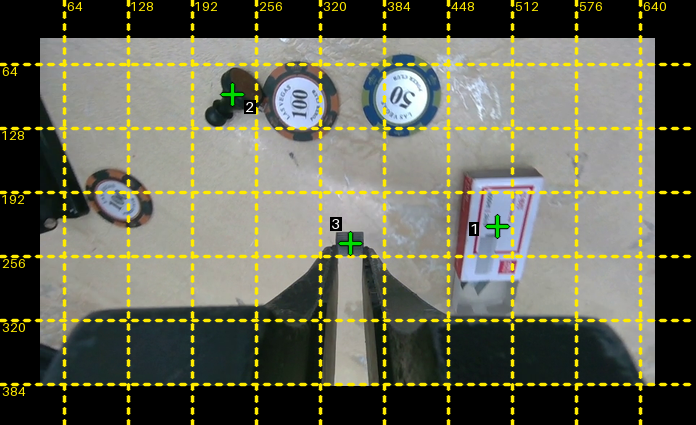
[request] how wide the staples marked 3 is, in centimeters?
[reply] 1.3 cm
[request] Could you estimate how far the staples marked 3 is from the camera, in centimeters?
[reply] 14.8 cm
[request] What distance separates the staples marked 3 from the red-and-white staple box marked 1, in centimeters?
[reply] 8.8 cm
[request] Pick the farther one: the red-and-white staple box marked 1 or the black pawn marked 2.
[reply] The red-and-white staple box
